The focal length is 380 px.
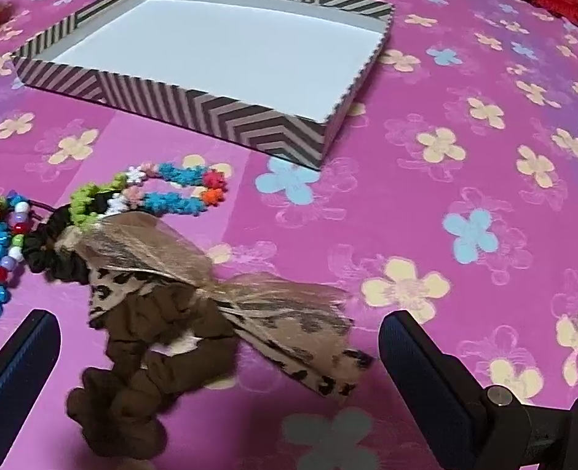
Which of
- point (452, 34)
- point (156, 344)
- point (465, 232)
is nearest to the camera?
point (156, 344)

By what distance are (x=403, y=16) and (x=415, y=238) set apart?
0.328 metres

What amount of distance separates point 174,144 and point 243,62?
0.378 feet

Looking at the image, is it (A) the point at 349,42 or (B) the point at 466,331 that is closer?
(B) the point at 466,331

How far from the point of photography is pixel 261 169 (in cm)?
23.1

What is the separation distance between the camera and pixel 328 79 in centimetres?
29.1

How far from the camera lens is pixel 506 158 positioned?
0.807 ft

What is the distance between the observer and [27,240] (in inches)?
6.37

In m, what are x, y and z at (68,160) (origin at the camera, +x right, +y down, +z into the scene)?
(-0.155, -0.052, 0.233)

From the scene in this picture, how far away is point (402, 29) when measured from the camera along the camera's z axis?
0.365 m

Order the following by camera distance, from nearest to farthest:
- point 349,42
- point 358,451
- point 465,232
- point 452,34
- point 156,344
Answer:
point 358,451
point 156,344
point 465,232
point 349,42
point 452,34

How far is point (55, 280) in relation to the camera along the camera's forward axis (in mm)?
178

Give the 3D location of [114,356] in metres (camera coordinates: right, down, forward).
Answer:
(-0.074, 0.055, 0.148)

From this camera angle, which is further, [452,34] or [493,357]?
[452,34]

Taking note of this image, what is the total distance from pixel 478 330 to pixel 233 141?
0.186 m

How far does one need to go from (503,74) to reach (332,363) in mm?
347

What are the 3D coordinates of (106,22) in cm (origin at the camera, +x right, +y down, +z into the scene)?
(-21.3, -25.9, 36.8)

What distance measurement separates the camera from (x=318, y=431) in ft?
0.473

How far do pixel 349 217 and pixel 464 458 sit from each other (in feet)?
0.509

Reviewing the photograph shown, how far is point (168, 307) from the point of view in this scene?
0.144m

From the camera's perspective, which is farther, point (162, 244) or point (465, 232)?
point (465, 232)

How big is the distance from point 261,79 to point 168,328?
0.723 ft

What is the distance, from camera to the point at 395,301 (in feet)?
0.593
